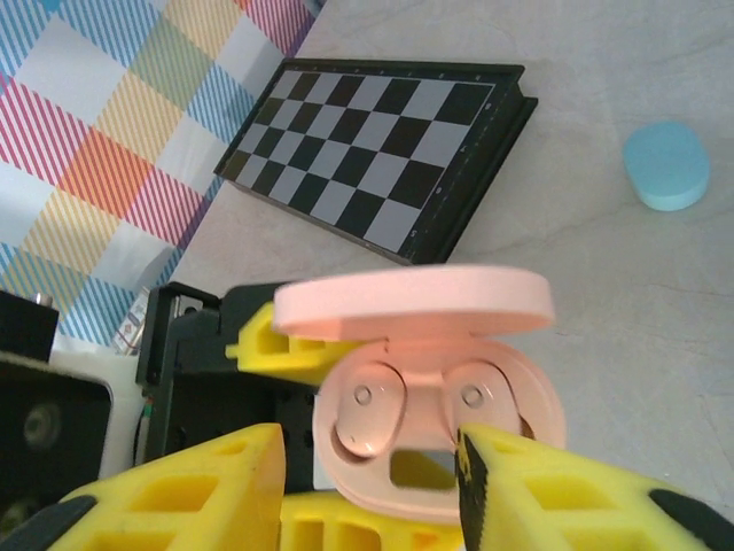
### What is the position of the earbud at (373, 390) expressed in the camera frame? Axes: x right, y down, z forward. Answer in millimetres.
(3, 28, 110)

